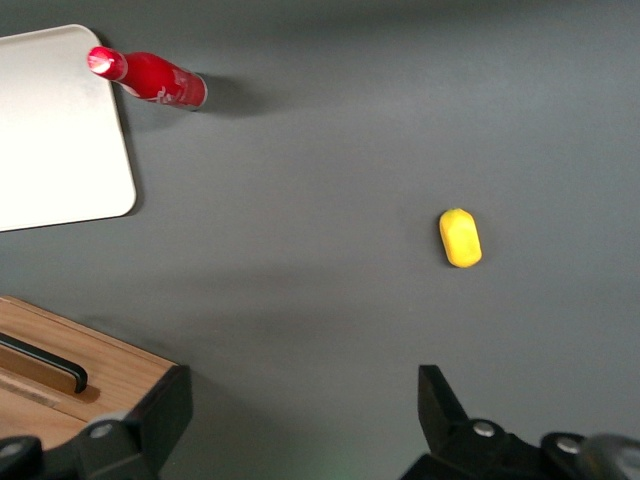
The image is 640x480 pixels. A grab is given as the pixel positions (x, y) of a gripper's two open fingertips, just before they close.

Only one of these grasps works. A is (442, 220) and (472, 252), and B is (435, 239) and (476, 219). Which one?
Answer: B

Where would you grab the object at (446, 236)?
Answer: [[434, 243], [479, 230]]

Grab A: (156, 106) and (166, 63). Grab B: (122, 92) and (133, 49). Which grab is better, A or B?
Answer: B

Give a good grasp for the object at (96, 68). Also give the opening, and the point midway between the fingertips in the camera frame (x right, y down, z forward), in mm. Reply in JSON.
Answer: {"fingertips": [[125, 105], [129, 33]], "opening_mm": 70, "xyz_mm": [-202, -175, 393]}

